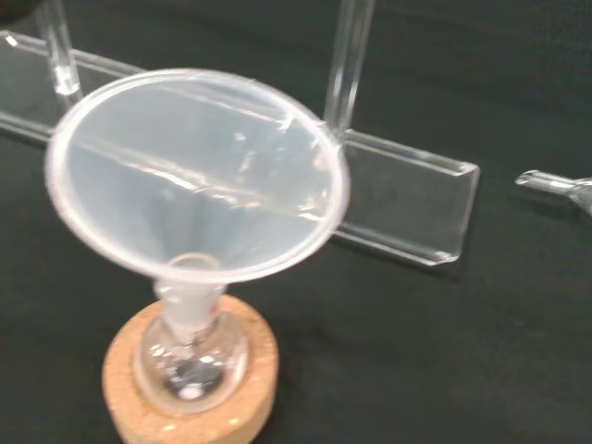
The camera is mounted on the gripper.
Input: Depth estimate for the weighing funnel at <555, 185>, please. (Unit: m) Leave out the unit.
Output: 0.403
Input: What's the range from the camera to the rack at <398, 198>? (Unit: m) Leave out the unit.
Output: 0.394
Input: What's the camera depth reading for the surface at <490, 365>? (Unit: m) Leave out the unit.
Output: 0.313
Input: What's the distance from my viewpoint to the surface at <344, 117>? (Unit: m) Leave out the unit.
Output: 0.358
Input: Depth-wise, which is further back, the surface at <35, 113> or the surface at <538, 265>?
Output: surface at <35, 113>
